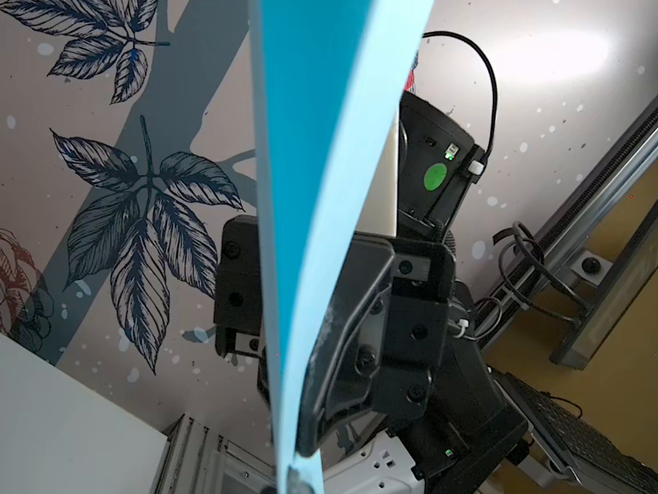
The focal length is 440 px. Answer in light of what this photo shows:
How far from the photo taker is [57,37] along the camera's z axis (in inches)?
21.87

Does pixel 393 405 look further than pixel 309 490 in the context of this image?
Yes

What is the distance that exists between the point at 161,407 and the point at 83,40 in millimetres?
540

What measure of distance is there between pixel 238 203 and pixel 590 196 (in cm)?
50.1

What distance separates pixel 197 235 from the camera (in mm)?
653

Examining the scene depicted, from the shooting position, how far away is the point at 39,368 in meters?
0.598

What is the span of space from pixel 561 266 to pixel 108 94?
68.8 centimetres

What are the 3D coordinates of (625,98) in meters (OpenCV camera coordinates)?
(0.405, -0.192, 0.665)

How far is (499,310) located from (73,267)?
2.125ft

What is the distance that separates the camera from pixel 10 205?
607 millimetres

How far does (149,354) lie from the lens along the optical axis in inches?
27.50

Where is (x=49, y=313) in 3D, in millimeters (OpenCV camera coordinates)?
(-444, 98, 659)

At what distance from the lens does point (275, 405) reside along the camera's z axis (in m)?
0.075

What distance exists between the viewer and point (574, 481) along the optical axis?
20.83 inches

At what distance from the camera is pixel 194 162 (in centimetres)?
62.3

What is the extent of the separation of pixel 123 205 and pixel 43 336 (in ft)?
0.819

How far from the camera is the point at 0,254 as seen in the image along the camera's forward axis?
625 mm

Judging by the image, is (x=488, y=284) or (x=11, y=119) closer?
(x=11, y=119)

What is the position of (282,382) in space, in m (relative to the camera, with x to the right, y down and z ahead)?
(-0.008, 0.020, 0.072)

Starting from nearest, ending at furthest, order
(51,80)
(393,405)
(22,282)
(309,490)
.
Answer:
(309,490)
(393,405)
(51,80)
(22,282)

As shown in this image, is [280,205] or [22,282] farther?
[22,282]

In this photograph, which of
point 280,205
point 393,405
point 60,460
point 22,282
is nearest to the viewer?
point 280,205

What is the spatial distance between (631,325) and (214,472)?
0.726m
